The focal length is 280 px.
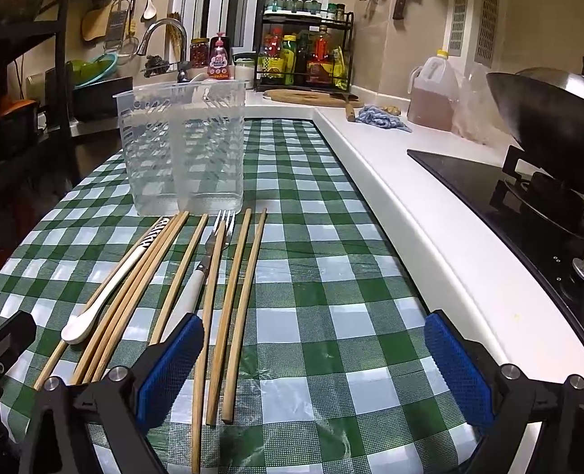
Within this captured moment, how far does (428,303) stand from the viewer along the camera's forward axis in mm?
191

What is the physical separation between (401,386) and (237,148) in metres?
0.27

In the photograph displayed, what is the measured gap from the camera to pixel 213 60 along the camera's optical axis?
1.01 meters

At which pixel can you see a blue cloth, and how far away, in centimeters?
(381, 118), 56.6 centimeters

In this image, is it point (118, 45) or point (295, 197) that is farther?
point (118, 45)

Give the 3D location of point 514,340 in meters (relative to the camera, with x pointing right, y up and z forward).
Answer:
(0.133, -0.063, 0.118)

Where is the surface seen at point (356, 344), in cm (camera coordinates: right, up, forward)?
(4.6, -7.8, 18.6)

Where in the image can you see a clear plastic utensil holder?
[185, 148]

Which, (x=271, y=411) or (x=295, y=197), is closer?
(x=271, y=411)

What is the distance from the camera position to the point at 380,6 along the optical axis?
0.68 m

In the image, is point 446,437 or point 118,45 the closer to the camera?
point 446,437

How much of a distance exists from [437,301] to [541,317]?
0.283ft

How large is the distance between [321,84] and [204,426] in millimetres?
1189

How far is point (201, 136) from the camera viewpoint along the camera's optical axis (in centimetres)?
26.8

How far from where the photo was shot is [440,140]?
1.802 feet

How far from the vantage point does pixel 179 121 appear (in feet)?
0.83

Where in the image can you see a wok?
(574, 134)

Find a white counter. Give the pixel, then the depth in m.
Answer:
[426,215], 0.237 m

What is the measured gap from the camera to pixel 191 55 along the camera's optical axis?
3.401 ft

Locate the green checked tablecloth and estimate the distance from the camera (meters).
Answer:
(336, 288), 0.232 meters

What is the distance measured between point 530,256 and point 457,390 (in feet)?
0.64

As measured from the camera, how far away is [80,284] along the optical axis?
0.21 metres

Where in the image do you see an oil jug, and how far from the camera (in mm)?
(433, 93), 630 mm
